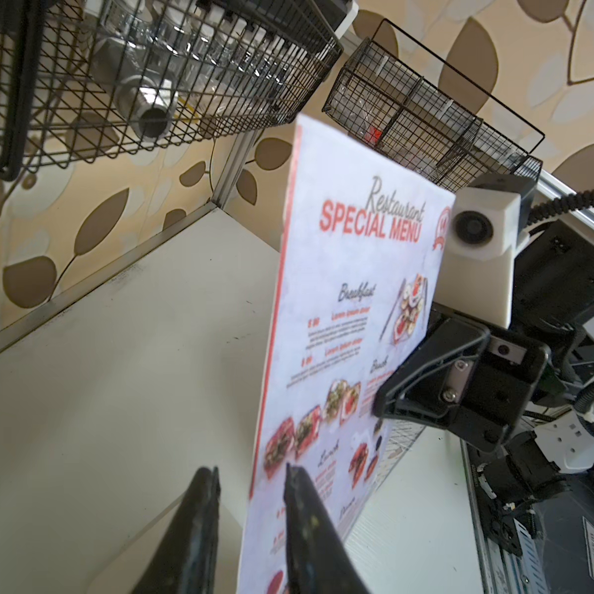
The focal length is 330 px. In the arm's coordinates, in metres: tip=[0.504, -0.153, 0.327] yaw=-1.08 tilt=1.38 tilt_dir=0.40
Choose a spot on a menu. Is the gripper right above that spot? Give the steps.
Menu: pixel (354, 308)
Where the gripper would land: (248, 486)
Gap right in the image ≈ 0.026 m
Gap up in the image ≈ 0.049 m
Image right, in the arm's axes = (cos(yaw), sin(yaw)) = (cos(-1.08), sin(-1.08)) = (0.471, -0.882)
Image up, in the arm's axes = (-sin(yaw), cos(yaw)) = (0.882, 0.471)
Move = gap right · image right + gap up · image up = 0.026 · (0.471, -0.882) + 0.049 · (0.882, 0.471) = (0.055, 0.000) m
Target = tip + move = (0.504, -0.153) + (0.055, 0.000) = (0.559, -0.153) m
Distance to move = √(0.055² + 0.000²) = 0.055 m
Lined up (within 0.02 m)? 0.055 ≥ 0.02, so no
